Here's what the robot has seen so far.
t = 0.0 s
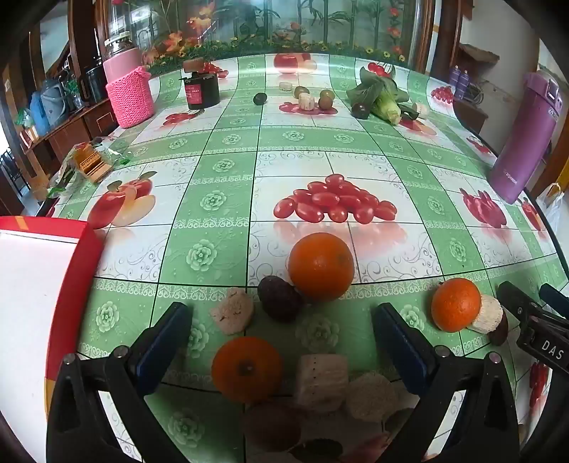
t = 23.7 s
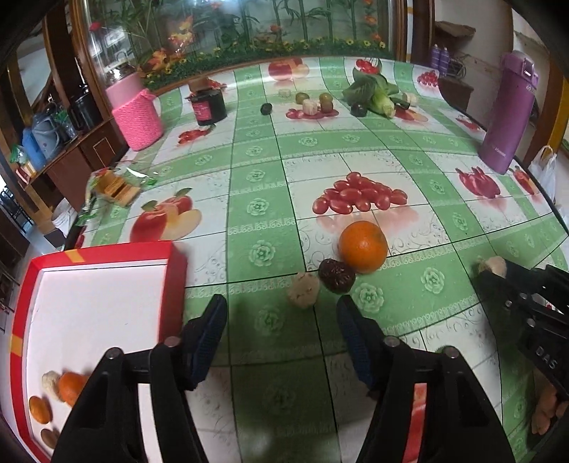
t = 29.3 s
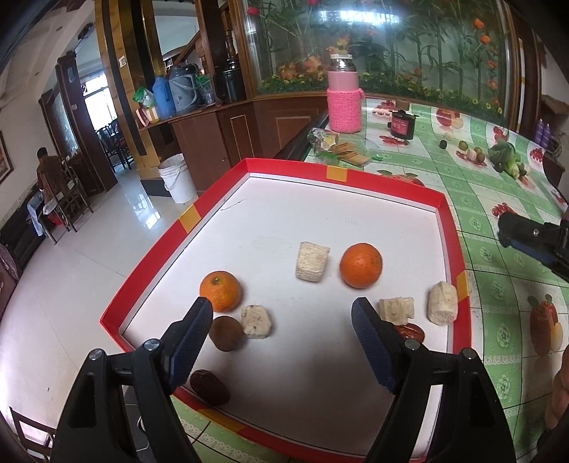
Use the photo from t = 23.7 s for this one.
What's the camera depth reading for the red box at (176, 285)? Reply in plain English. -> Close to 13.8 centimetres.
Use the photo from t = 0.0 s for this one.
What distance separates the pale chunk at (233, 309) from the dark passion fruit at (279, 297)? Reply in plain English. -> 2.3 centimetres
